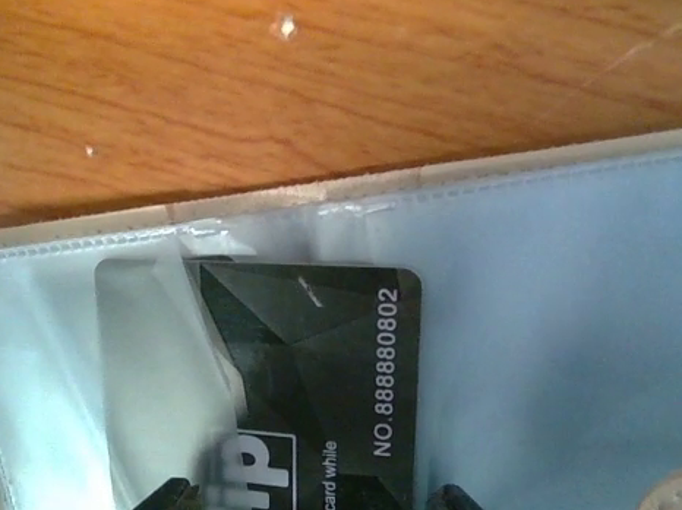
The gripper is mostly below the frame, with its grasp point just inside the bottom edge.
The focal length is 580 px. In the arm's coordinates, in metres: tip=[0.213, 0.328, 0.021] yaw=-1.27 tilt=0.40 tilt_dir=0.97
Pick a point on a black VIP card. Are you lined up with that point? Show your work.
Black VIP card: pixel (318, 336)
Spot straight below the gripper: (318, 506)
Error right in the picture ≈ 0.001 m
Error up in the picture ≈ 0.029 m
Picture right, in the arm's axes = (cos(yaw), sin(yaw)) = (cos(-1.27), sin(-1.27)) = (0.296, -0.955)
Picture up, in the arm's axes = (-sin(yaw), cos(yaw)) = (0.955, 0.296)
Move = error right * picture right + error up * picture up = 0.001 * (0.296, -0.955) + 0.029 * (0.955, 0.296) = (0.028, 0.008) m
Goal = tip + move = (0.213, 0.328) + (0.028, 0.008) = (0.241, 0.336) m
Length of the move = sqrt(0.028^2 + 0.008^2) = 0.029 m
Lined up (within 0.02 m)? 0.029 >= 0.02, so no
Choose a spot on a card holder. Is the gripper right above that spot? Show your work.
Card holder: pixel (597, 361)
Spot straight below the gripper: (318, 506)
Error right in the picture ≈ 0.042 m
Error up in the picture ≈ 0.026 m
Picture right, in the arm's axes = (cos(yaw), sin(yaw)) = (cos(-1.27), sin(-1.27)) = (0.296, -0.955)
Picture up, in the arm's axes = (-sin(yaw), cos(yaw)) = (0.955, 0.296)
Move = error right * picture right + error up * picture up = 0.042 * (0.296, -0.955) + 0.026 * (0.955, 0.296) = (0.037, -0.032) m
Goal = tip + move = (0.213, 0.328) + (0.037, -0.032) = (0.250, 0.296) m
Length of the move = sqrt(0.037^2 + (-0.032)^2) = 0.049 m
Lined up (within 0.02 m)? 0.049 >= 0.02, so no
